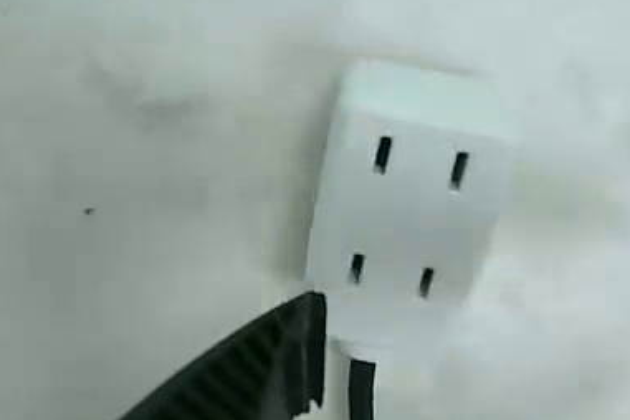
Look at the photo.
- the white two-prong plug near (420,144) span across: 0.033 m.
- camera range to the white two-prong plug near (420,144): 0.133 m.
